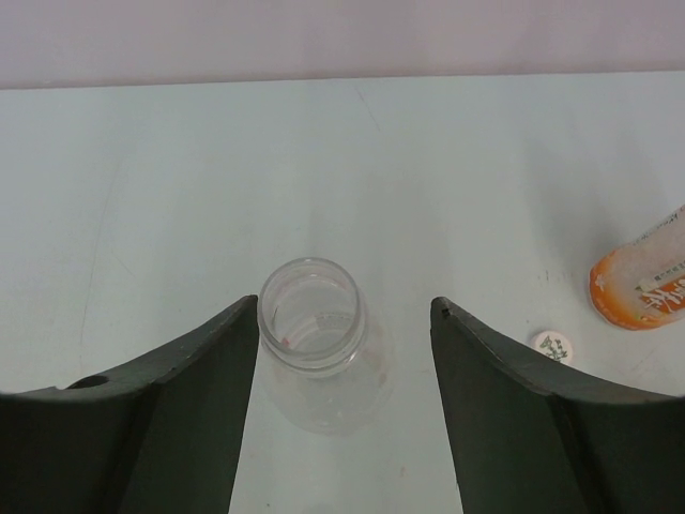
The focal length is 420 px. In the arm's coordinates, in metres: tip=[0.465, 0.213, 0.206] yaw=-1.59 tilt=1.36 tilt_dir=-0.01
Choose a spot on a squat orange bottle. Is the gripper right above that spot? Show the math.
Squat orange bottle: at (638, 281)
Going straight down, the gripper lands at: (358, 394)
Error right in the image ≈ 0.195 m
Error up in the image ≈ 0.063 m
Image right, in the arm's axes = (cos(yaw), sin(yaw)) = (cos(-1.59), sin(-1.59)) = (-0.019, -1.000)
Image up, in the arm's axes = (-sin(yaw), cos(yaw)) = (1.000, -0.019)
Move = error right × image right + error up × image up = 0.195 × (-0.019, -1.000) + 0.063 × (1.000, -0.019) = (0.059, -0.196) m
Goal = tip + move = (0.465, 0.213) + (0.059, -0.196) = (0.524, 0.017) m
Distance to move = √(0.059² + (-0.196)²) = 0.205 m
Lined up (within 0.02 m)? 0.205 ≥ 0.02, so no
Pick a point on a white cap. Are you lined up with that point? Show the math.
White cap: at (550, 343)
Going straight down, the gripper lands at: (358, 394)
Error right in the image ≈ 0.148 m
Error up in the image ≈ 0.035 m
Image right, in the arm's axes = (cos(yaw), sin(yaw)) = (cos(-1.59), sin(-1.59)) = (-0.019, -1.000)
Image up, in the arm's axes = (-sin(yaw), cos(yaw)) = (1.000, -0.019)
Move = error right × image right + error up × image up = 0.148 × (-0.019, -1.000) + 0.035 × (1.000, -0.019) = (0.032, -0.149) m
Goal = tip + move = (0.465, 0.213) + (0.032, -0.149) = (0.497, 0.064) m
Distance to move = √(0.032² + (-0.149)²) = 0.152 m
Lined up (within 0.02 m)? 0.152 ≥ 0.02, so no
